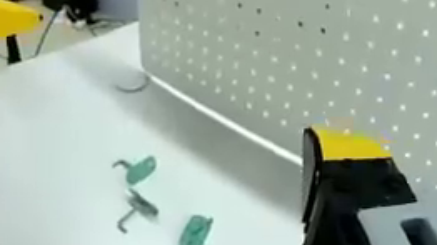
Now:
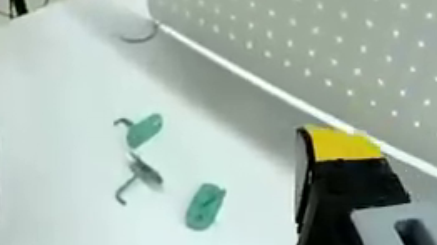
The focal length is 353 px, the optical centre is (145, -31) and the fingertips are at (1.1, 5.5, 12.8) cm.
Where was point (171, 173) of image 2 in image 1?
[165, 206]
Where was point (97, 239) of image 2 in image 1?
out of view
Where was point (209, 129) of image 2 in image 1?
[198, 170]
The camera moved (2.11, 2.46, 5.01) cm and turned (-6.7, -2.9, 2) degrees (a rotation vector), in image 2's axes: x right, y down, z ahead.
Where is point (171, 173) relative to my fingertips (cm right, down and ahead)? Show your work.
Same point in image 1: (165, 206)
Lens distortion: too large to triangulate
Depth: about 28.2 cm
Right of the camera: about 2.3 cm
Down from the camera: about 18.6 cm
Offset = (right, down, depth) - fingertips = (2.3, 18.6, 28.2) - (1.1, 5.5, 12.8) = (1.2, 13.1, 15.4) cm
Between the fingers? no
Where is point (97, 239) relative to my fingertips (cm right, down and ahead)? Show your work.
Same point in image 1: out of view, so can't triangulate
Depth: about 22.0 cm
Right of the camera: about -3.9 cm
Down from the camera: about 21.7 cm
Offset = (right, down, depth) - fingertips = (-3.9, 21.7, 22.0) - (1.1, 5.5, 12.8) = (-5.0, 16.2, 9.2) cm
Between the fingers? no
